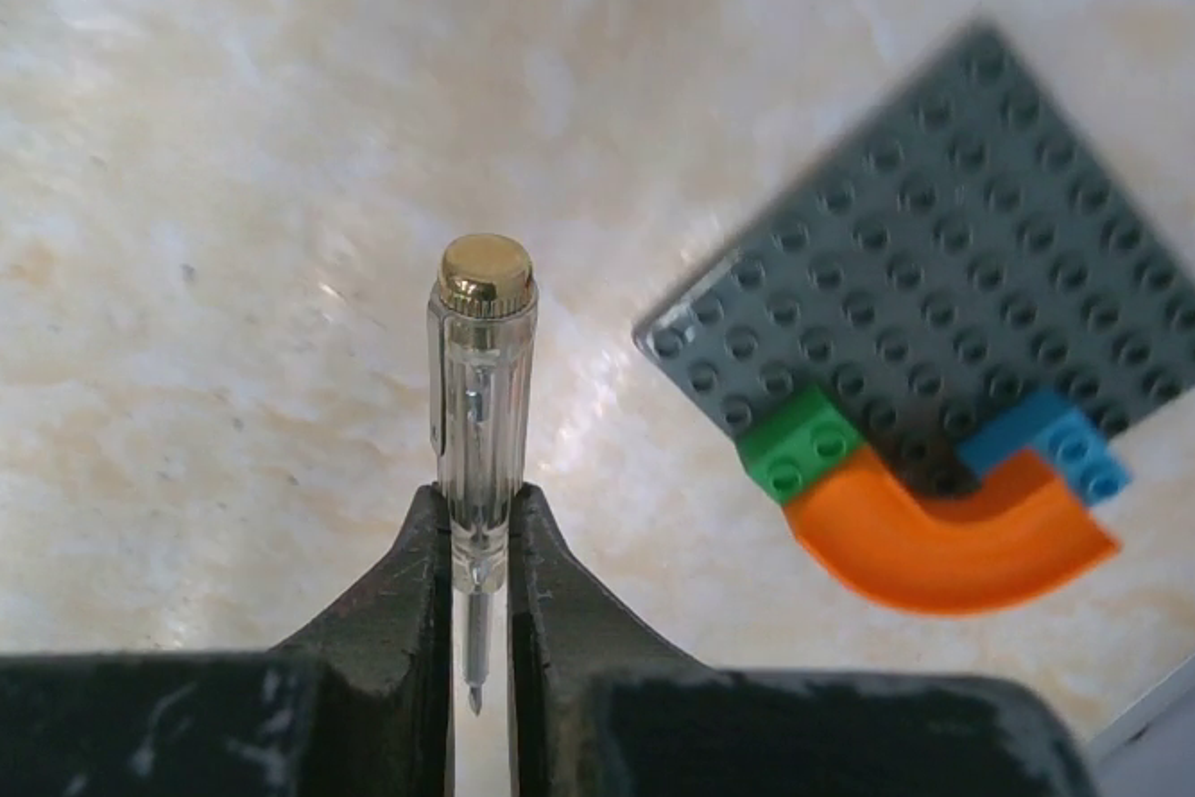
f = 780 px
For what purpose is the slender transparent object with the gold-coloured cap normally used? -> Writing or drawing
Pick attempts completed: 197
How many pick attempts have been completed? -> 197 pick attempts
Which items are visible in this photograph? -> A clear pen with a gold-coloured cap, dark gripper jaws, a grey studded plate, and green, blue and orange toy pieces are visible on a marbled surface.
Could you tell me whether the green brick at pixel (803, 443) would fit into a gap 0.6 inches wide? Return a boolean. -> False
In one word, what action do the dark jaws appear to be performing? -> Gripping
